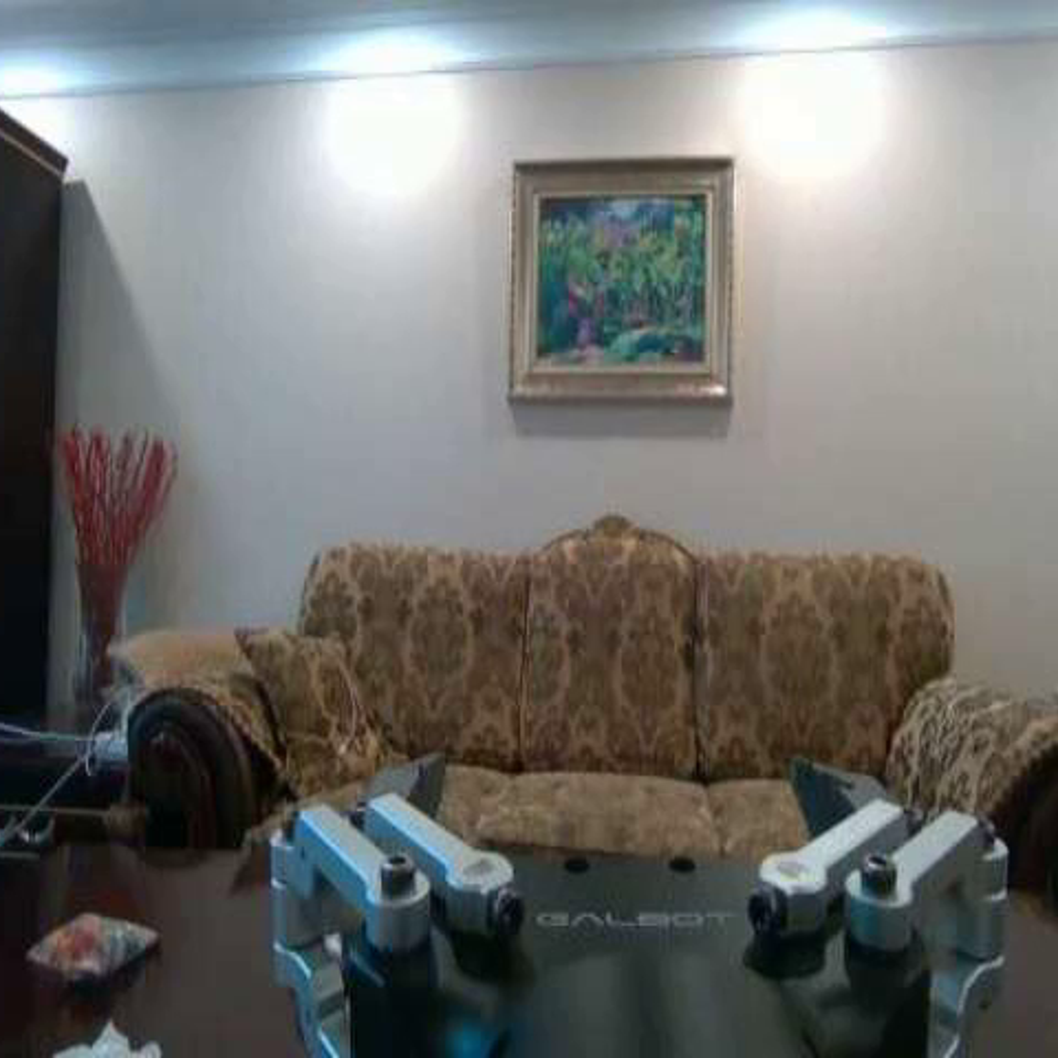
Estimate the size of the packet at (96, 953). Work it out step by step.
Physical span ≈ 7.8 cm
Edges: (73, 918), (112, 977)
Apparent span = sqrt((112 - 73)^2 + (977 - 918)^2) = 71 px
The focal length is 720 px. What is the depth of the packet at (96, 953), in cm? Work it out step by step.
Depth = focal length * physical span / apparent span = 720 * 7.8 / 71 = 79.1 cm
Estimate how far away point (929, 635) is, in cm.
205.3
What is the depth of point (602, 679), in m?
2.135
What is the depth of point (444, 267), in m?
2.613
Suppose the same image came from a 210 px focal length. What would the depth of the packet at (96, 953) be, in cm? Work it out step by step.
Depth = focal length * physical span / apparent span = 210 * 7.8 / 71 = 23.1 cm
